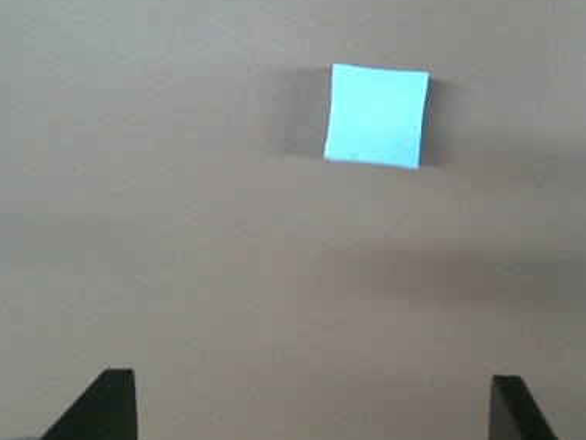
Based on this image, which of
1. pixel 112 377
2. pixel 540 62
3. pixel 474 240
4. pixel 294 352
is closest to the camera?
pixel 112 377

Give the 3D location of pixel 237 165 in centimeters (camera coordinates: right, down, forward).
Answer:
(-3.9, -4.0, 44.0)

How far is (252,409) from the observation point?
476 mm

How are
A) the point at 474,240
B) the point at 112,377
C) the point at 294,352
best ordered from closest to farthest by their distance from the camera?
the point at 112,377 < the point at 474,240 < the point at 294,352

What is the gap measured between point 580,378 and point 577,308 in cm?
5.5

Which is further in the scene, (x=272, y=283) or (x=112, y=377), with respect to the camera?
(x=272, y=283)

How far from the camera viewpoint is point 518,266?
0.431m

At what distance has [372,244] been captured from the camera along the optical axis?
0.440m

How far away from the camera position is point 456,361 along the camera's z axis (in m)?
0.450

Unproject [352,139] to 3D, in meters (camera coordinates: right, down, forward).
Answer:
(0.037, -0.050, 0.371)

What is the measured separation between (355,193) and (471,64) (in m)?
0.123

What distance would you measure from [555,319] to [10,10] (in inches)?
17.85

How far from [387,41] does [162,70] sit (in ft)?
0.529

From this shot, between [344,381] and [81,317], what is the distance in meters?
0.204

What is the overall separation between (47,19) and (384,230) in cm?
28.3

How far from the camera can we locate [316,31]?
41.5 cm

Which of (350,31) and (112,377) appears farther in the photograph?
(350,31)

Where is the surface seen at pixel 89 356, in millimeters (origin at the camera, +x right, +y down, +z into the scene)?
(-154, 104, 482)

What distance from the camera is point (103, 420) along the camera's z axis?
138mm

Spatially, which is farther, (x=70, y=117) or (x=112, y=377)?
(x=70, y=117)

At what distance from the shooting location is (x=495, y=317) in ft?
1.444

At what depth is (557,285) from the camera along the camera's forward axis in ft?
1.411

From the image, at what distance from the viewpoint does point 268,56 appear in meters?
0.422
